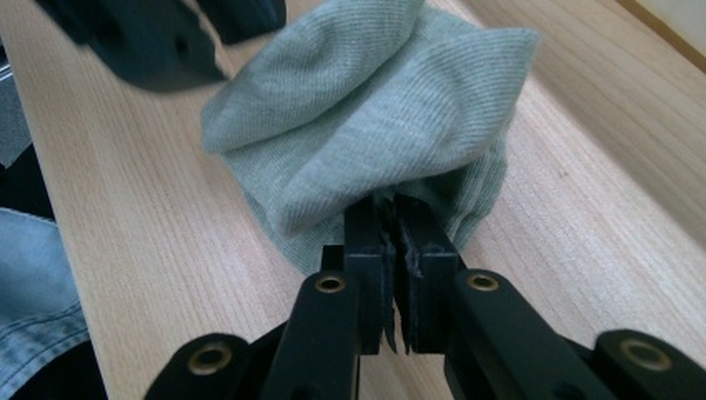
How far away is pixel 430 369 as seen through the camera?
10.3 centimetres

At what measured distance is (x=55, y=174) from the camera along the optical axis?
0.140 m

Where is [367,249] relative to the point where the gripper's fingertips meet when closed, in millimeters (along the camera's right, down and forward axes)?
(-6, 1, -45)

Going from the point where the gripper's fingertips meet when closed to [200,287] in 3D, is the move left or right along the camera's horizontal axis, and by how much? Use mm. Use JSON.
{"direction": "left", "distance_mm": 59}

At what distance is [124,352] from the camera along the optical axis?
0.116 metres

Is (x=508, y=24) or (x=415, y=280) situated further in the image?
(x=508, y=24)

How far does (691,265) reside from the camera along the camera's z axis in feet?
0.334

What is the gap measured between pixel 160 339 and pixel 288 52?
0.322 feet

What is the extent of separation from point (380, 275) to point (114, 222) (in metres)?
0.112

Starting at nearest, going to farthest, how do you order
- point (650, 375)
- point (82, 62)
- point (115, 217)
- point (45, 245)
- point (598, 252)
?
point (650, 375) < point (598, 252) < point (115, 217) < point (82, 62) < point (45, 245)

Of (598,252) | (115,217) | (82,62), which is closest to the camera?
(598,252)

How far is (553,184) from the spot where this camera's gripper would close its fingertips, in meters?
0.056

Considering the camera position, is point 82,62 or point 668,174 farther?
point 82,62

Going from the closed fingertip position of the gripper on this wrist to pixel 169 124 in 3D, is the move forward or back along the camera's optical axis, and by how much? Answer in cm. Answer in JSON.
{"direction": "forward", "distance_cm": 2.7}

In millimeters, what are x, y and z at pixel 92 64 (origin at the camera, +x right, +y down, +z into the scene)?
(-111, -59, 154)

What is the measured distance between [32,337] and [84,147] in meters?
0.108

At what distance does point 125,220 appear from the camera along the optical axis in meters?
0.130

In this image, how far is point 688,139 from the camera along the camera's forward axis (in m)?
0.112

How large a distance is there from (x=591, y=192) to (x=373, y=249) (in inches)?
3.30

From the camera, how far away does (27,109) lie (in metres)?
0.151

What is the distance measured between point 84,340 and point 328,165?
19.0 centimetres

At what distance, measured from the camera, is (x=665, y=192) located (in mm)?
108

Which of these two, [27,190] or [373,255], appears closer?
[373,255]

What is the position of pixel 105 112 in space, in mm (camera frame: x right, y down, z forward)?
(-100, -36, 145)

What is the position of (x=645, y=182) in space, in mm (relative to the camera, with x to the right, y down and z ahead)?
(90, -6, 110)

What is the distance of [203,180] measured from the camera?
0.428 ft

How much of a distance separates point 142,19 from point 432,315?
0.073 meters
